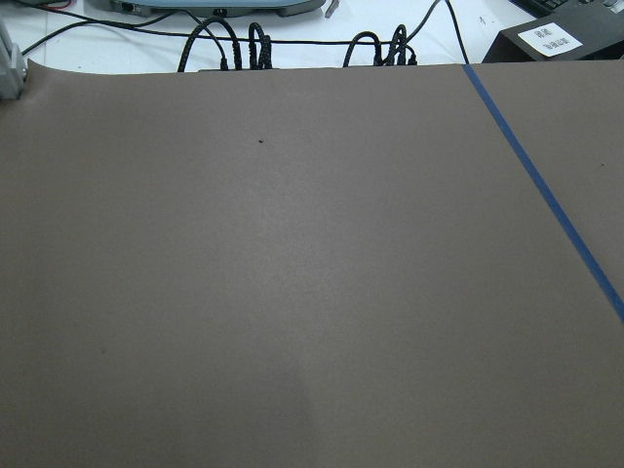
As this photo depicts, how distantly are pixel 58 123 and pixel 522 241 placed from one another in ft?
1.099

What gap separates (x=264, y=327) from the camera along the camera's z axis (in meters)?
0.255

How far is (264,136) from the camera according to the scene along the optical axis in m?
0.336

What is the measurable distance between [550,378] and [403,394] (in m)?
0.096

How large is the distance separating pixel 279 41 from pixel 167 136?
30.5 centimetres

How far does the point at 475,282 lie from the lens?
0.299 metres

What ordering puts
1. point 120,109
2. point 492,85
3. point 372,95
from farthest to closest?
point 492,85 > point 372,95 > point 120,109

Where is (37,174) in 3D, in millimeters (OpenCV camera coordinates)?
(-173, -37, 282)

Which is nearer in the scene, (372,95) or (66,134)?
(66,134)

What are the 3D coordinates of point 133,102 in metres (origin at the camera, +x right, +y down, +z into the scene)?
(-0.132, -0.095, 0.330)

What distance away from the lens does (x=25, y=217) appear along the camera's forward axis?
26.5 cm

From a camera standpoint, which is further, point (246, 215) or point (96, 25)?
point (96, 25)

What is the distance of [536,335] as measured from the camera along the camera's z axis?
0.285 meters

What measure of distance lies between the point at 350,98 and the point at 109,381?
10.85 inches

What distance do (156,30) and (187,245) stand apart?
38.7 centimetres

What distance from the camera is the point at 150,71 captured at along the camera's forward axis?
50.7 centimetres

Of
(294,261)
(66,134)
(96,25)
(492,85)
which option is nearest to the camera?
(294,261)

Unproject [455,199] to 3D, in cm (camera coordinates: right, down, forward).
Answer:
(10.7, -2.5, 33.7)

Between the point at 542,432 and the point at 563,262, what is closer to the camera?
the point at 542,432

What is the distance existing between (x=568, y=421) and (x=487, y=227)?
13.4 centimetres

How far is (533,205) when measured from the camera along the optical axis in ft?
1.145

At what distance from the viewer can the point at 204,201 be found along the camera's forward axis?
0.294m

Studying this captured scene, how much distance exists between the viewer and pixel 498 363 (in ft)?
0.885
